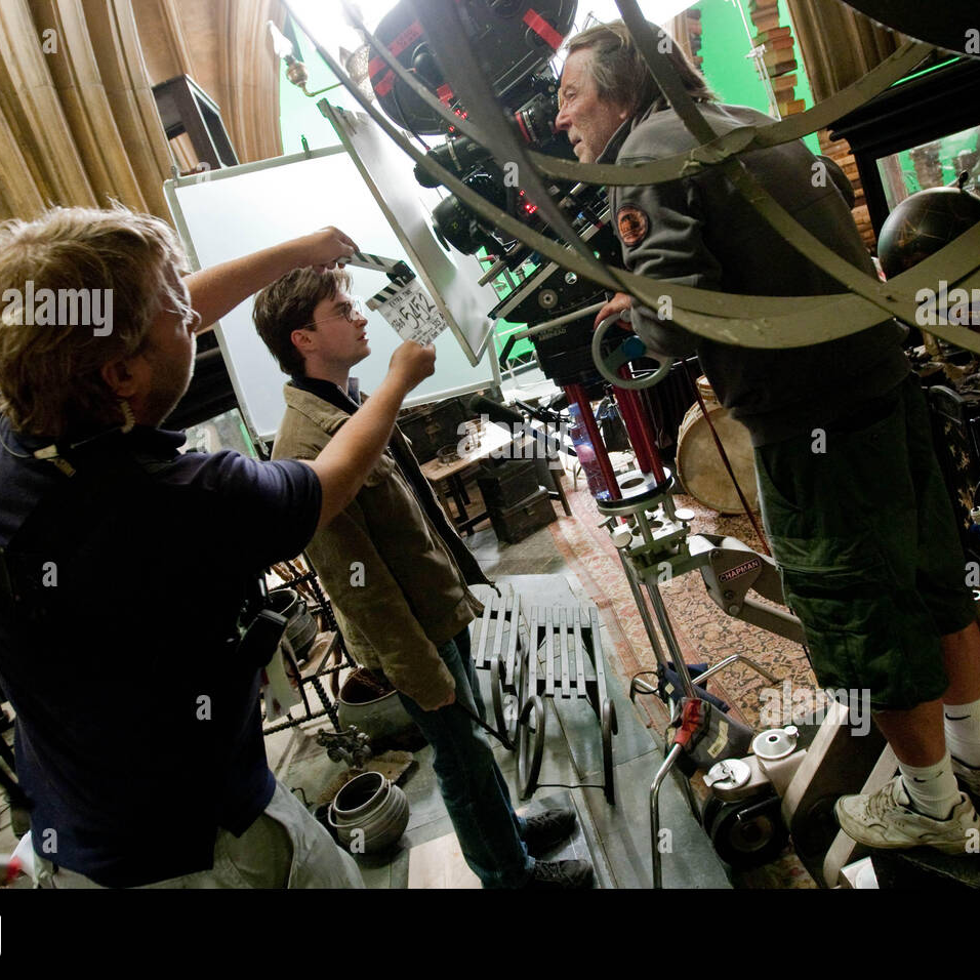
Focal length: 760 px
Prompt: Find the distance between the man with blond hair at (x=810, y=442) and the camera. I need it in centimeters. Roughly is fine. Spell it out.
Response: One hundred twenty-one centimetres

Prompt: Find the distance between the globe at (x=926, y=226) and the camera. I need it in centimeters. Roughly is fine. Spell it out.
Response: Two hundred thirty-eight centimetres

Prompt: Find the distance between the spot at (x=116, y=625) and the camera. I need it in centimeters. Roughly is fine. Spell it out.
Response: Ninety-eight centimetres

